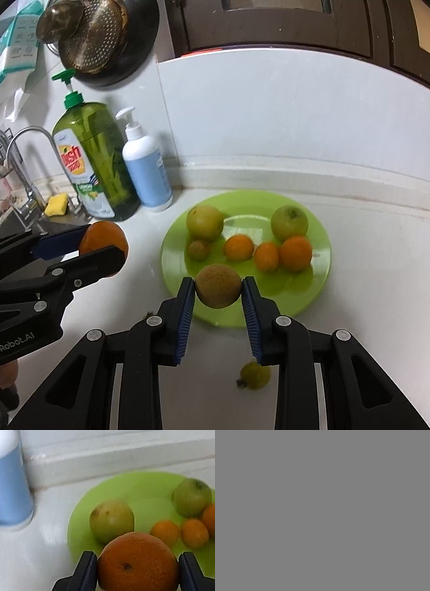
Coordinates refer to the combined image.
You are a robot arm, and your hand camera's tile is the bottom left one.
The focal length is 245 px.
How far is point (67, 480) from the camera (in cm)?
36.0
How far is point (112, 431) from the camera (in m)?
0.356
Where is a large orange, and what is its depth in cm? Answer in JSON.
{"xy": [138, 573], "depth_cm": 10.4}
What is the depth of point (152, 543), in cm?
11.4
